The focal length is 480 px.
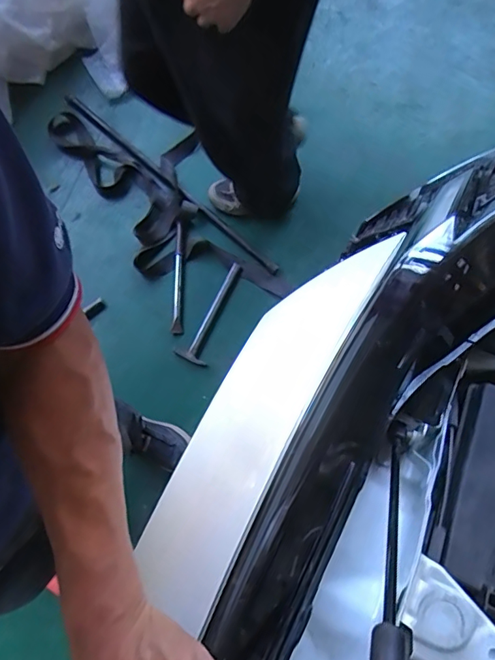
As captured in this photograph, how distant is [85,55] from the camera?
1.67 metres

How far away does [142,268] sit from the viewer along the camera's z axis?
144.3 cm

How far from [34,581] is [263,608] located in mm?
574

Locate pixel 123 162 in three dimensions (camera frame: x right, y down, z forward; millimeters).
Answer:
(-404, -544, 1565)

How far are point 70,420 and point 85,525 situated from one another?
3.06 inches

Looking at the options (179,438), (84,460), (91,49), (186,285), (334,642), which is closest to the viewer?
(84,460)

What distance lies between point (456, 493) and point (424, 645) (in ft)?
0.43

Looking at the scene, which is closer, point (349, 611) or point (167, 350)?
point (349, 611)

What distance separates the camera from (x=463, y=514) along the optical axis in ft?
1.44

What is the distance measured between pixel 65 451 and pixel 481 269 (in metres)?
0.65

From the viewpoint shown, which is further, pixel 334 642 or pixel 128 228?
pixel 128 228

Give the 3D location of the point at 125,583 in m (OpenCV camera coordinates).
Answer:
(-0.092, 0.191, 0.363)

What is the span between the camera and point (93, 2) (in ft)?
5.19

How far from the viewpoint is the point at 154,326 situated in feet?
4.57

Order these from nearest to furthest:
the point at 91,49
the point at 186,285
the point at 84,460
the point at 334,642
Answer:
the point at 84,460
the point at 334,642
the point at 186,285
the point at 91,49

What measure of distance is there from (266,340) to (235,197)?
34.29 inches

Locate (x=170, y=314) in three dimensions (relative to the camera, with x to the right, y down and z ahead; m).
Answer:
(-0.224, -0.044, 1.392)

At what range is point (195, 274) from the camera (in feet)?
4.67

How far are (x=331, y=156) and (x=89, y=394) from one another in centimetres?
142.5

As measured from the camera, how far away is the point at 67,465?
1.147 ft

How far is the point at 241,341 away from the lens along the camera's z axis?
1.35 meters

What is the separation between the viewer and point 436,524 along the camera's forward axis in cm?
43.1

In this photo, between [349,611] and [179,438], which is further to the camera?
[179,438]
